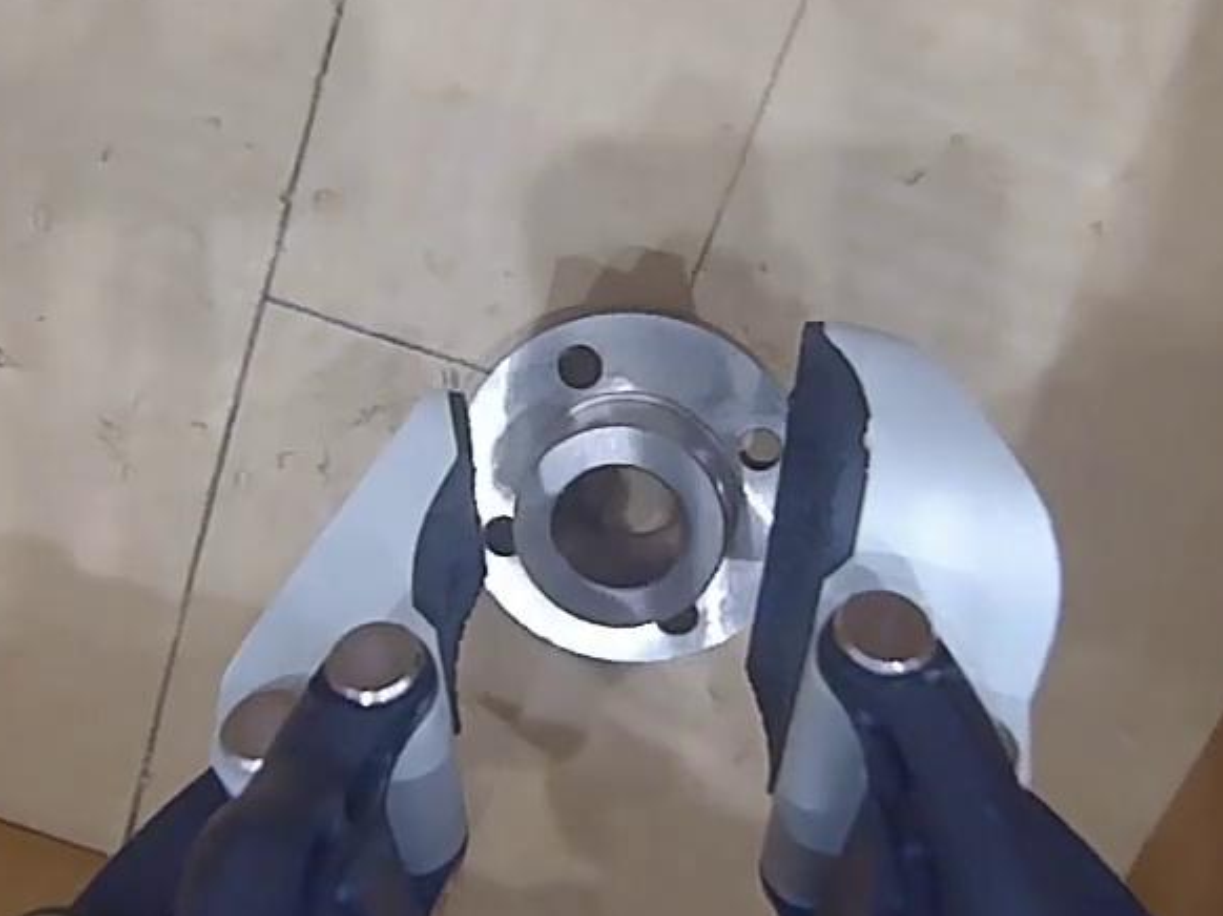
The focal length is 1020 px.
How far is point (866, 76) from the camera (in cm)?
14.5
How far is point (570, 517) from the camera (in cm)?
13.4
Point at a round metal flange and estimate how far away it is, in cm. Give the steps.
Location: (627, 435)
Edges: (628, 314), (628, 662)
Apparent size = 662 - 314 = 348 px
Real size: about 4.8 cm
Depth = focal length * real size / apparent size = 1020 * 4.8 / 348 = 14.1 cm
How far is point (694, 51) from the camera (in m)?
0.145
